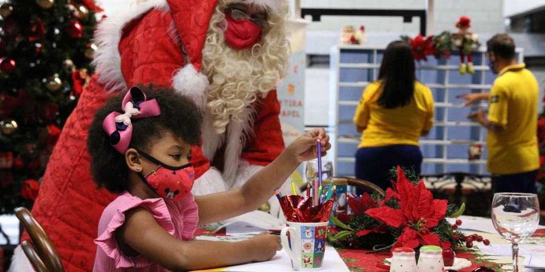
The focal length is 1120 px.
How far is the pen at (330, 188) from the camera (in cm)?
226.8
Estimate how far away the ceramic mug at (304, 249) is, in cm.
217.8
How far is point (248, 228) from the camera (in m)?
2.812
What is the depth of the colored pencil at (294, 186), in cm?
236.6
